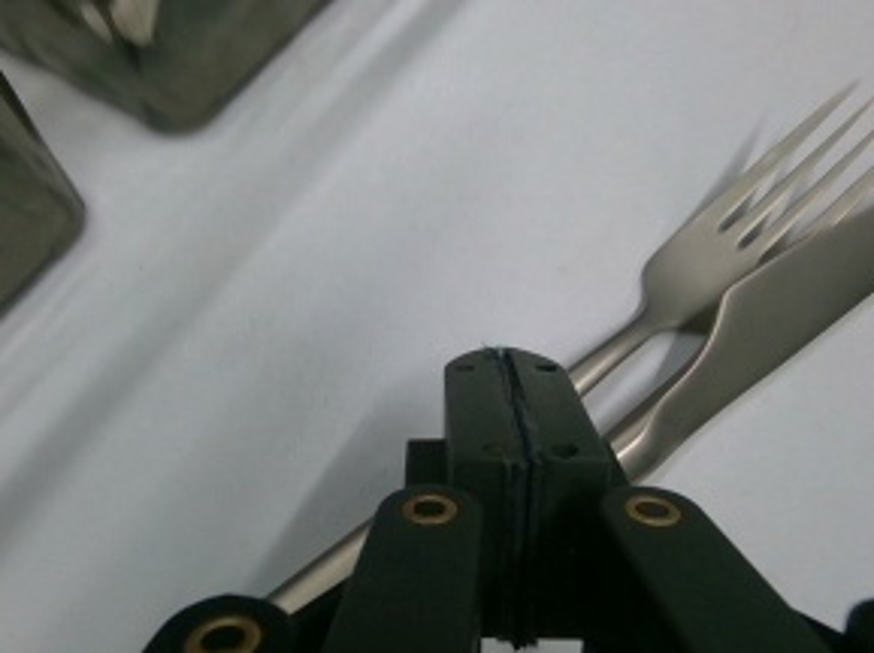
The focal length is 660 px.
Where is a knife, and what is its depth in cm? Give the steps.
Pixel: (781, 306)
Opposite edges: (773, 260), (826, 326)
Apparent size = √((826 − 773)² + (326 − 260)²) = 85 px
Actual size ≈ 1.8 cm
Distance from the camera = focal length × actual size / apparent size = 660 × 1.8 / 85 = 14.0 cm
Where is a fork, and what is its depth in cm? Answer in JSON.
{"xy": [715, 249], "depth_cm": 14.6}
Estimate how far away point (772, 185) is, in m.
0.158
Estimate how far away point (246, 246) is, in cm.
14.2
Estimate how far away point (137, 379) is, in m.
0.128
